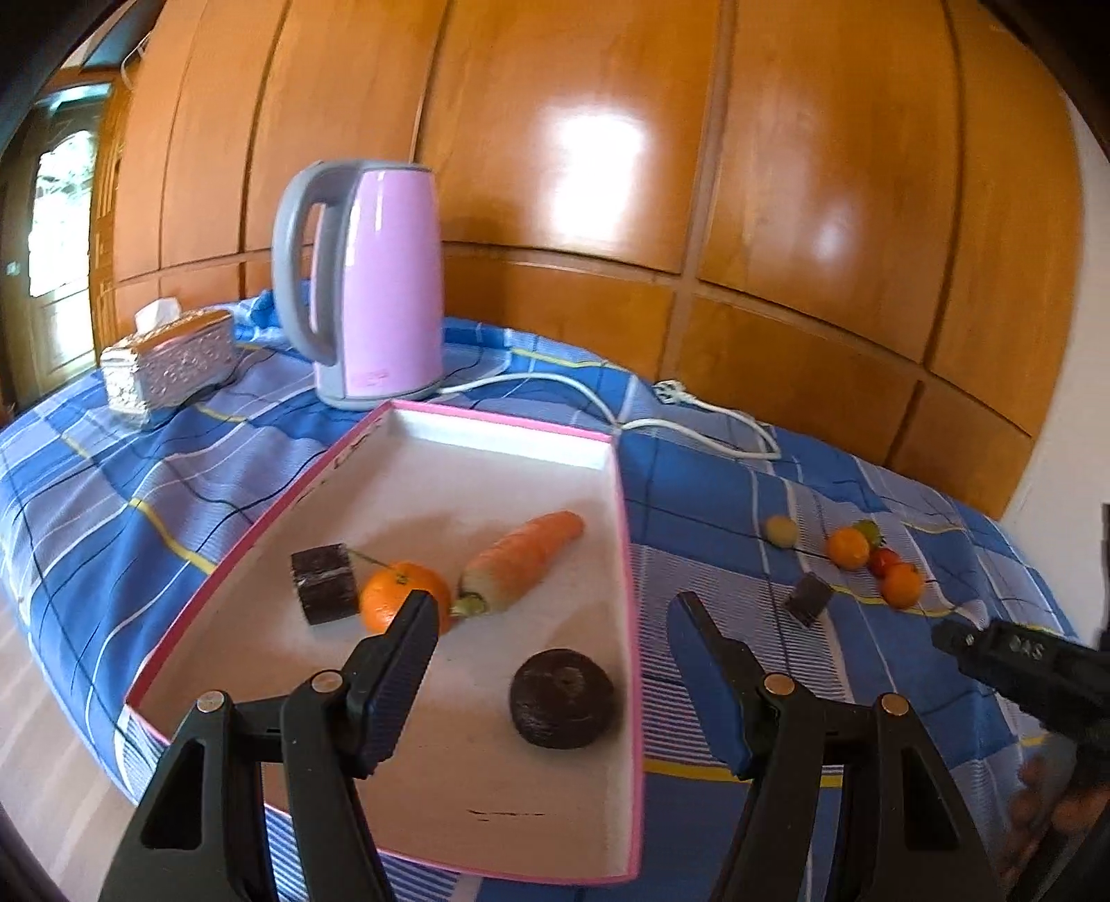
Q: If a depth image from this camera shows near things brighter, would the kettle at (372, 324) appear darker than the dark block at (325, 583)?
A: Yes.
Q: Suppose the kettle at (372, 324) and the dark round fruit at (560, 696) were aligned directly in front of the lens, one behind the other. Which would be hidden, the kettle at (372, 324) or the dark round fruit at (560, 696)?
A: The kettle.
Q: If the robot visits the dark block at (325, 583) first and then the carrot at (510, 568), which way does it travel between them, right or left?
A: Right.
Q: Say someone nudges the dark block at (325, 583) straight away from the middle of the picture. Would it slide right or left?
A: Left.
